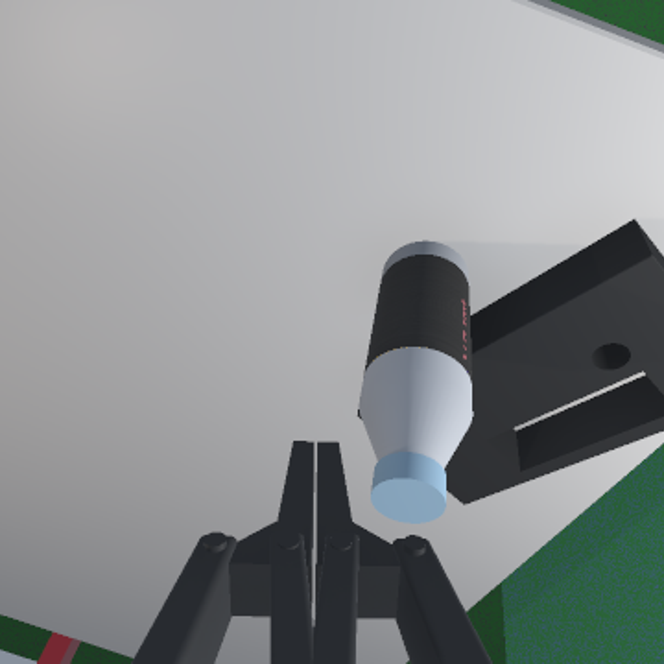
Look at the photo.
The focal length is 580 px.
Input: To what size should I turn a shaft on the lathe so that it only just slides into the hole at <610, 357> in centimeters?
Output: 2.0
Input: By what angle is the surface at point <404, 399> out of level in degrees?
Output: 68
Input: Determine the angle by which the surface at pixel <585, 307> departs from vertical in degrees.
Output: 90
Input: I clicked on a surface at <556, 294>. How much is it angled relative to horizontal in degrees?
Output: 90
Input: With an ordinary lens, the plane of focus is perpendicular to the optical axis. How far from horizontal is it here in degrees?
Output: 40
